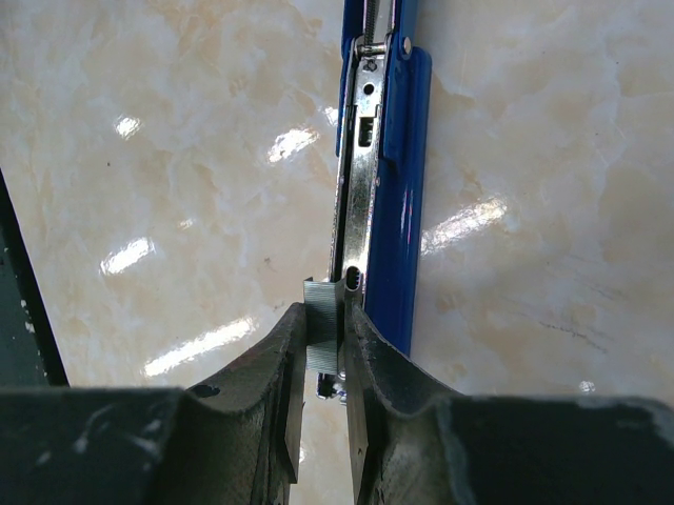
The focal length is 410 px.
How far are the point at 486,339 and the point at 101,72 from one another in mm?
270

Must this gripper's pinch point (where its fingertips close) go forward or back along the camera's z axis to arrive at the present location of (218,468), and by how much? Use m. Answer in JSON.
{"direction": "back", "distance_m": 0.105}

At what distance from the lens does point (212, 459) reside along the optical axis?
0.135ft

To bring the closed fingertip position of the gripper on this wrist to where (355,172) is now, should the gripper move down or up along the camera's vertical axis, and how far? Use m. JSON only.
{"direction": "up", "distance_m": 0.051}

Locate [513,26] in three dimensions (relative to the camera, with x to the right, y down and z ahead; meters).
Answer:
(0.066, -0.086, 0.153)

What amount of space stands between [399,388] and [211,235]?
172 mm

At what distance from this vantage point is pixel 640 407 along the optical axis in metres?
0.034

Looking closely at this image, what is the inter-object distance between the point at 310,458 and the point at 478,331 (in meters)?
0.107

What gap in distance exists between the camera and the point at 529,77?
152 mm

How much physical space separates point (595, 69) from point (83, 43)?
28.7 cm

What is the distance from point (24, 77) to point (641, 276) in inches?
15.13

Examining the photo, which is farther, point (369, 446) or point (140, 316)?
point (140, 316)

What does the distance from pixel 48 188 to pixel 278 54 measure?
20.2cm

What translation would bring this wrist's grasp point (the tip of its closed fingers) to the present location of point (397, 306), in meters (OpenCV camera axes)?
(0.028, 0.001, 0.020)

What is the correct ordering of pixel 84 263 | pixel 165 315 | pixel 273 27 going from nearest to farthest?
pixel 273 27
pixel 165 315
pixel 84 263

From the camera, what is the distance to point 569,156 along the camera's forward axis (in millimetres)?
148

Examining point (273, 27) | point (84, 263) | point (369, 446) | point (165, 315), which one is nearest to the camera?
point (369, 446)

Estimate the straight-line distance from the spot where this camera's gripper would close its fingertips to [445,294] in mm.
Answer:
54

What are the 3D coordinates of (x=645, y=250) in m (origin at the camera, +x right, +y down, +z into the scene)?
(0.106, -0.002, 0.140)

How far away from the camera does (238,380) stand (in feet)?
0.264

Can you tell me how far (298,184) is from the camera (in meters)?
0.198

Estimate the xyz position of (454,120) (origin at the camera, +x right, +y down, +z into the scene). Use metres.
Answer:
(0.047, -0.054, 0.165)

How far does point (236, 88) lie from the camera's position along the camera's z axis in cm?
21.0

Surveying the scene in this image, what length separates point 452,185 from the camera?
0.547 feet

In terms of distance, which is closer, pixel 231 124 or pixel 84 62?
pixel 231 124

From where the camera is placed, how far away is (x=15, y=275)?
0.310 m

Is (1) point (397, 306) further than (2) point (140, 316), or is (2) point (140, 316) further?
(2) point (140, 316)
